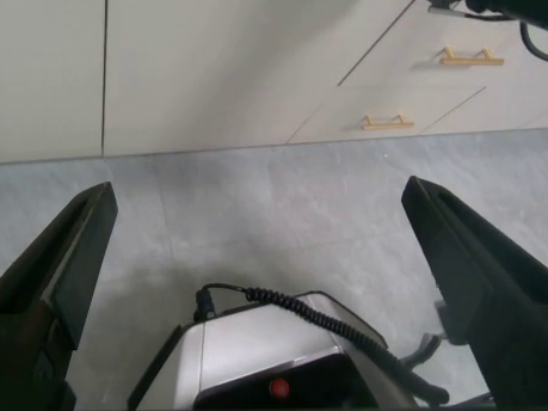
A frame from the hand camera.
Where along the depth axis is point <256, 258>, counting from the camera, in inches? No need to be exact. Somewhere near 36 in.
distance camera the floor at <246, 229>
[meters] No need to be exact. The depth is 0.93 m.
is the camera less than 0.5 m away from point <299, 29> No.
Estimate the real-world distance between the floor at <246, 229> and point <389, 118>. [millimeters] approx 464 mm
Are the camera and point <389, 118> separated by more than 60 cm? Yes.
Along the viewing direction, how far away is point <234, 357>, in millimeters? I'd estimate 562 mm.
